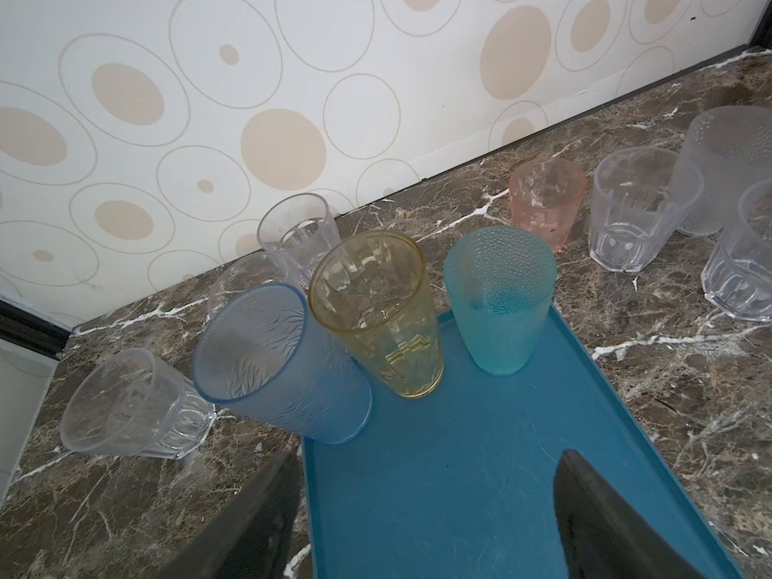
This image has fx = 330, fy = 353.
quick check: the frosted blue tumbler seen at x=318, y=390 to the left of gripper?
[A] No [B] Yes
[B] Yes
the move from the tray seen at x=430, y=497 to the frosted blue tumbler seen at x=318, y=390 in camera left/right, up/down, forward/back?
[A] right: 7.9 cm, then down: 9.1 cm, then back: 3.5 cm [B] left: 7.9 cm, then up: 9.1 cm, then back: 3.5 cm [C] right: 7.9 cm, then up: 9.1 cm, then back: 3.5 cm [D] left: 7.9 cm, then down: 9.1 cm, then back: 3.5 cm
[B] left: 7.9 cm, then up: 9.1 cm, then back: 3.5 cm
